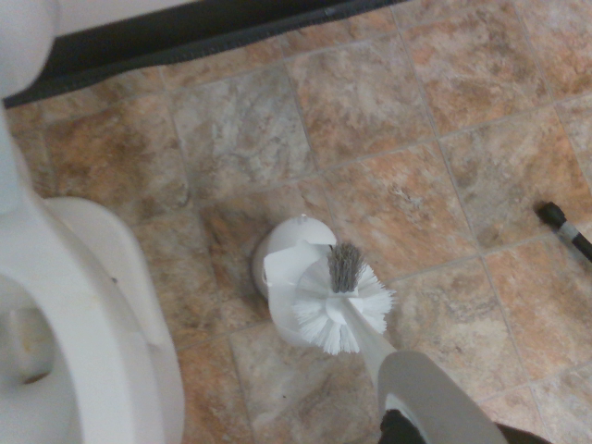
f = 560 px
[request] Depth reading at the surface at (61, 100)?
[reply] 91.0 cm.
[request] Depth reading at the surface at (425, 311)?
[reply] 83.7 cm.
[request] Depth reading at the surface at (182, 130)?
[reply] 90.3 cm.
